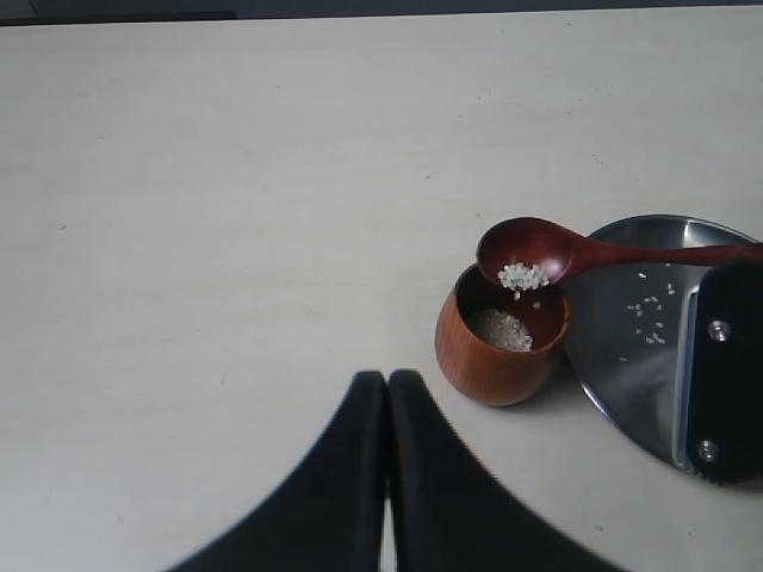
The flat steel plate appears at a camera distance of 0.407 metres.
The brown wooden cup appears at a camera distance of 0.326 metres.
The little rice appears at a camera distance of 0.339 metres.
